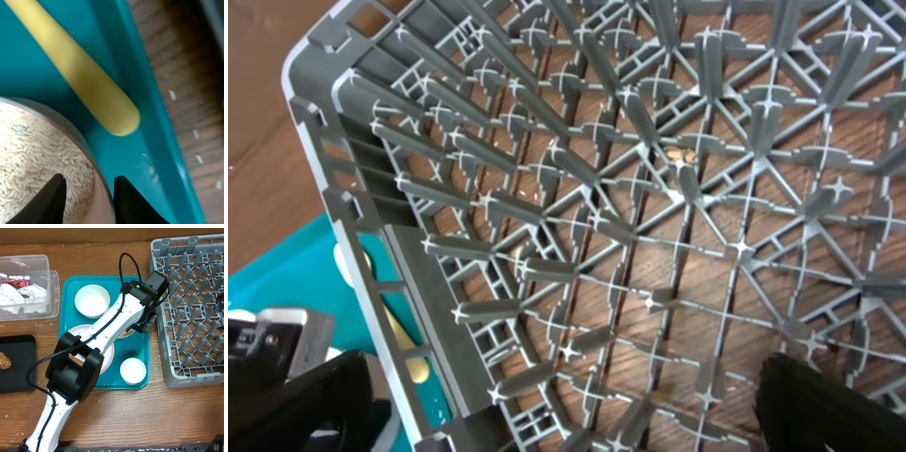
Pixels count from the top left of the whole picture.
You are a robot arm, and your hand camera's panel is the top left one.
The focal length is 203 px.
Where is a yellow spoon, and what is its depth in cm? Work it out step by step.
Position in the image: (77, 68)
Edge pixels: (61, 73), (85, 51)
Size in pixels = √((85 - 61)² + (73 - 51)²) = 33 px
True size ≈ 1.8 cm
Distance = focal length × true size / size in pixels = 203 × 1.8 / 33 = 11.1 cm
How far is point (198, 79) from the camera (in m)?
0.12
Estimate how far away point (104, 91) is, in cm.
11.1
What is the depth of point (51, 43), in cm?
10.4
